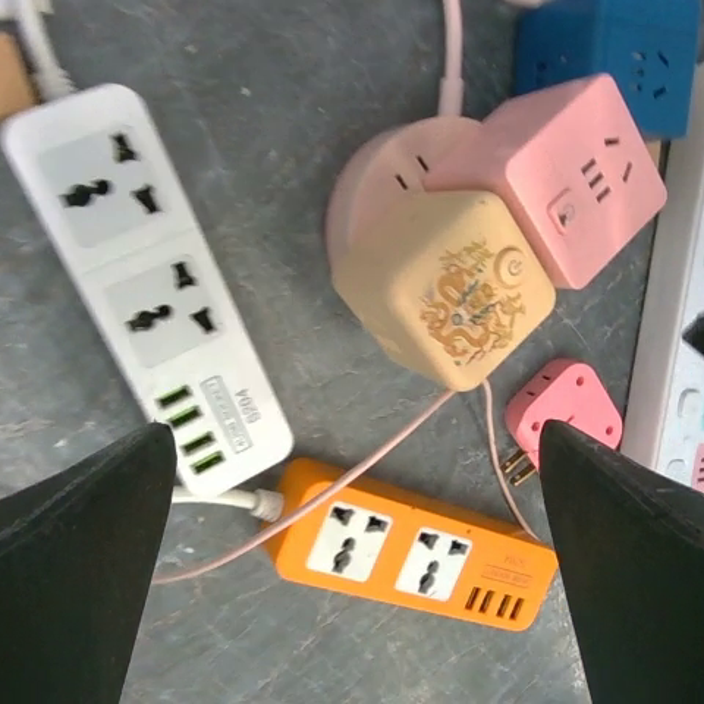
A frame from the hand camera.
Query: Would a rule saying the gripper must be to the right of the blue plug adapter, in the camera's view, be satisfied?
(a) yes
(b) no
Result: b
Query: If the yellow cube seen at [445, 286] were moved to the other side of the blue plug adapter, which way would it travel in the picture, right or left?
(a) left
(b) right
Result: b
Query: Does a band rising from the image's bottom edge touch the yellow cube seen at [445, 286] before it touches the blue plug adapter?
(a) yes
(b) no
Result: a
